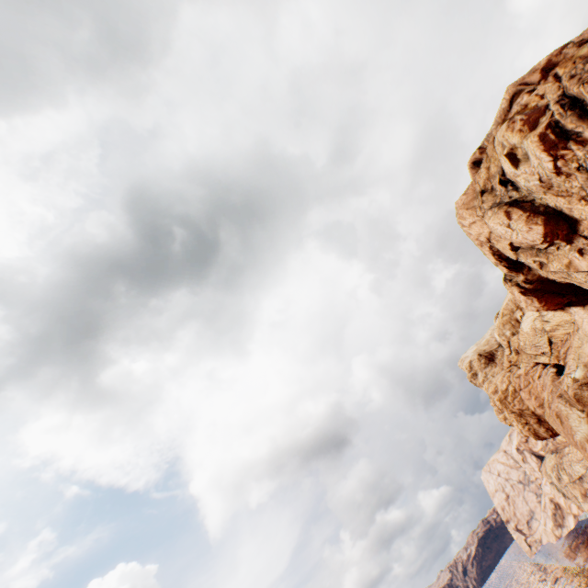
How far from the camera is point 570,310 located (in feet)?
70.3

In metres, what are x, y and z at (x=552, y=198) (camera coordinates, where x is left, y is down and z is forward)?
(-13.47, -4.95, 15.31)

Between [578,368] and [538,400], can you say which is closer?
[578,368]

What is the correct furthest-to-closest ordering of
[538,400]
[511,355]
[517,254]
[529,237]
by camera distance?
1. [511,355]
2. [538,400]
3. [517,254]
4. [529,237]

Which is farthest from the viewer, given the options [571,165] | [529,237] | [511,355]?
[511,355]

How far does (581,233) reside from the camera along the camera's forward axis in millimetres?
14898

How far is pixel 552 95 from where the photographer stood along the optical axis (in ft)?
55.2

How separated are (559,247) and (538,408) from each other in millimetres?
55074

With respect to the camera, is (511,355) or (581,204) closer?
(581,204)

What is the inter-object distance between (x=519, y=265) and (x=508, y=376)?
167 ft

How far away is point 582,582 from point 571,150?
113 metres

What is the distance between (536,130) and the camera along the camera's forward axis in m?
15.7

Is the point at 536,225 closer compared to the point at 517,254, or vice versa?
the point at 536,225

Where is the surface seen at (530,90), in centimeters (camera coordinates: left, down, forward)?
(-1702, -1464, 2116)

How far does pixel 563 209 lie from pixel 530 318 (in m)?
56.8

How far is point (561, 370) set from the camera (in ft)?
85.7

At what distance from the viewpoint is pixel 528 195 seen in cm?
1645

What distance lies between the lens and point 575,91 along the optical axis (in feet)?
48.4

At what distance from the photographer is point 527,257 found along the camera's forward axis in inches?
696

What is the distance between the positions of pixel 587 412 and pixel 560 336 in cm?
4103

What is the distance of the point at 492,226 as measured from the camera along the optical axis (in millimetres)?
17406

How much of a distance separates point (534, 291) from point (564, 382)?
763 centimetres

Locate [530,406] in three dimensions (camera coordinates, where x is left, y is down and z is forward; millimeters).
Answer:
(-44811, 21318, 55688)
